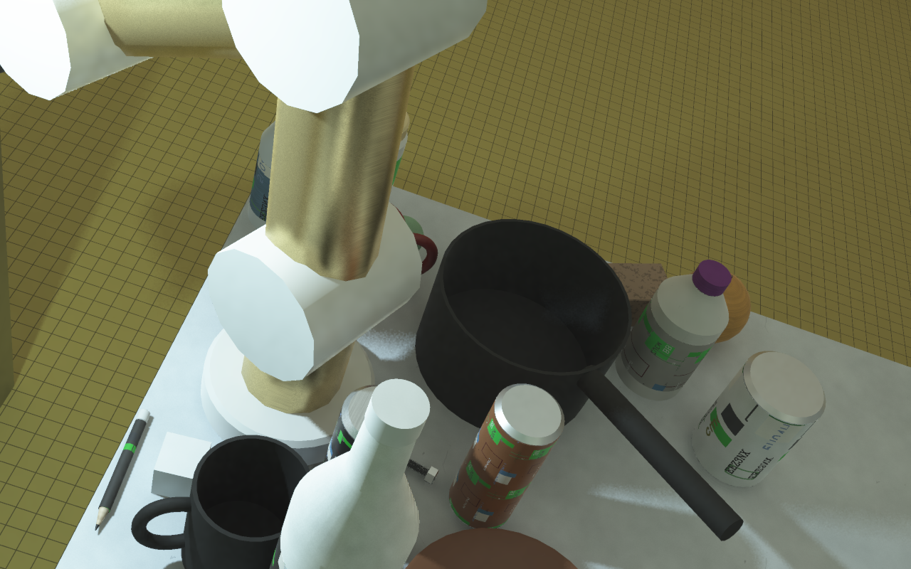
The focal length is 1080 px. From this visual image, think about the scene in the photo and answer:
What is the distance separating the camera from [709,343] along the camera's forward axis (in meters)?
0.93

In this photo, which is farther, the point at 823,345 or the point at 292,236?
the point at 823,345

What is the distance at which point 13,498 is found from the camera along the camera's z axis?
54.95 inches

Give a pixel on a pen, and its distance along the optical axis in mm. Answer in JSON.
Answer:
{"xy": [122, 466], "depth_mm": 795}

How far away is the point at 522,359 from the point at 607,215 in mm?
1147

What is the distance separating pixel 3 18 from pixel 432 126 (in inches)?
57.64

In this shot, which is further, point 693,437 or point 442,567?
point 693,437

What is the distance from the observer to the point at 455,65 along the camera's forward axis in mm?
2262

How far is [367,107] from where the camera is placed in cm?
62.6

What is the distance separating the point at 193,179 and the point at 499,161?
0.59 meters

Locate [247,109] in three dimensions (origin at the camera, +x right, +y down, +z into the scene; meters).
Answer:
(-0.387, -0.325, 1.999)

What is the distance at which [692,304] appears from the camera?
0.91 meters

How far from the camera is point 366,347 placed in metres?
0.94

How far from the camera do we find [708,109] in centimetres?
240.9

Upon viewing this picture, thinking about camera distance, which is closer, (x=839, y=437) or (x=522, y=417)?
(x=522, y=417)

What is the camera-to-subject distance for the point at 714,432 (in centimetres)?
92.6

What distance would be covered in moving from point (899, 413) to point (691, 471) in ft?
1.24

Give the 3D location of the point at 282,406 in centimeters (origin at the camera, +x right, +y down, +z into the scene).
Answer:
(-13.3, 9.4, 82.6)

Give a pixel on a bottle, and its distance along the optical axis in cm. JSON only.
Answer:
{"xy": [675, 332], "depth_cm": 92.3}
